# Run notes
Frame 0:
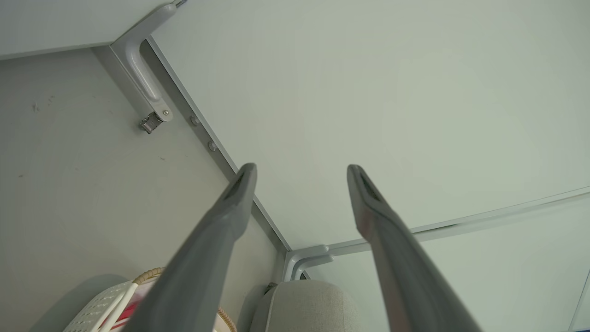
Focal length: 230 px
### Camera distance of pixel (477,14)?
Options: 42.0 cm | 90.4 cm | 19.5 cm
42.0 cm

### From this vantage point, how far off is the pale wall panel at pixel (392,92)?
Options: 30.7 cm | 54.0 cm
54.0 cm

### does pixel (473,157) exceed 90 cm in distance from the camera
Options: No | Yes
No

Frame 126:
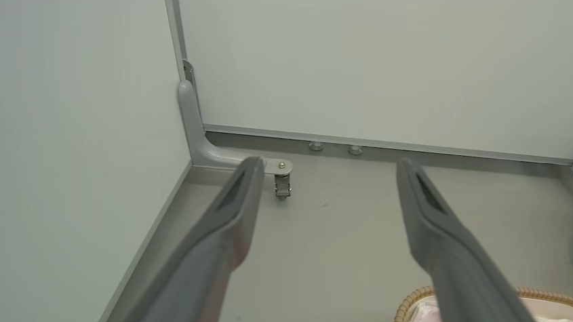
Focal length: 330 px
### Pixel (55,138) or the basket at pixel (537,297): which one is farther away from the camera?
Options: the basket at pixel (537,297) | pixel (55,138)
the basket at pixel (537,297)

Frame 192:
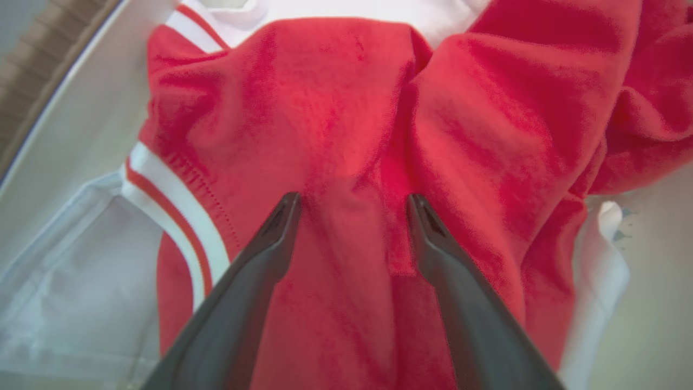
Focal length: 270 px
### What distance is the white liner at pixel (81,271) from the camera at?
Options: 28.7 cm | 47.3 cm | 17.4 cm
17.4 cm

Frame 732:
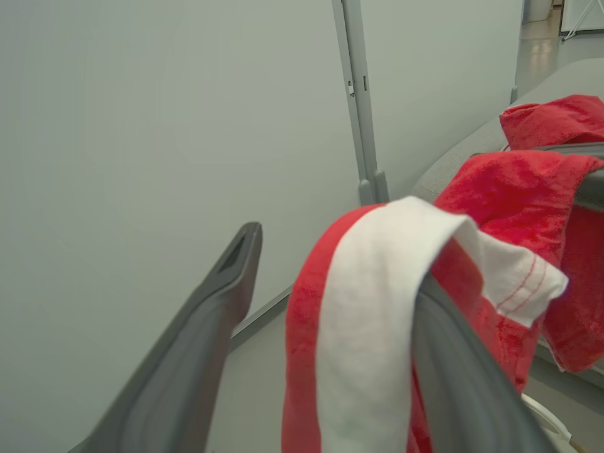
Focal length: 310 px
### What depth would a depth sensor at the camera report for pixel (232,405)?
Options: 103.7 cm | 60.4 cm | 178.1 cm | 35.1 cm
60.4 cm

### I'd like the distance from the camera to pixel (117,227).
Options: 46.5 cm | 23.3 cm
46.5 cm

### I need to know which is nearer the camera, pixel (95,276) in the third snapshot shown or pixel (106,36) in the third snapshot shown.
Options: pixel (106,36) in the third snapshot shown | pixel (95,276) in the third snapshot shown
pixel (95,276) in the third snapshot shown

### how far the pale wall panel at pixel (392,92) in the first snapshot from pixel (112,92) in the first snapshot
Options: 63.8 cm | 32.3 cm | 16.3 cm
63.8 cm

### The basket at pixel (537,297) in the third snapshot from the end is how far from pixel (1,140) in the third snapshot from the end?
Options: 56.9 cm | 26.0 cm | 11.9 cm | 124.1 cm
56.9 cm

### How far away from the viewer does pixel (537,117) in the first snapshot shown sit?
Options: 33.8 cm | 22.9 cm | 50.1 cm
50.1 cm

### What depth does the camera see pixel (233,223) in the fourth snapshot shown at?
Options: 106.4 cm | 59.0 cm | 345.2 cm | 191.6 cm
59.0 cm

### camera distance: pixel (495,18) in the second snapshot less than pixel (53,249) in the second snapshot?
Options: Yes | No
No

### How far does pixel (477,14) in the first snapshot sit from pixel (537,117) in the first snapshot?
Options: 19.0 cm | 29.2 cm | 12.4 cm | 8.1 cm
29.2 cm

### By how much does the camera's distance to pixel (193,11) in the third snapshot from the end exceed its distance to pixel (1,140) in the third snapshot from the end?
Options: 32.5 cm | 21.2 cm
32.5 cm

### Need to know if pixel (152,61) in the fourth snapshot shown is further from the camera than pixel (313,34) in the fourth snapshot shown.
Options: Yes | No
No

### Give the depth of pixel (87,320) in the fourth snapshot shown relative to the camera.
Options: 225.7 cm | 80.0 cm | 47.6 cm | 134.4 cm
47.6 cm

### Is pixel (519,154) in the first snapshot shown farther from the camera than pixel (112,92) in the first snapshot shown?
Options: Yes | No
Yes

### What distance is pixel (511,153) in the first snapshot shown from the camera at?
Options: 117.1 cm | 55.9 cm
55.9 cm

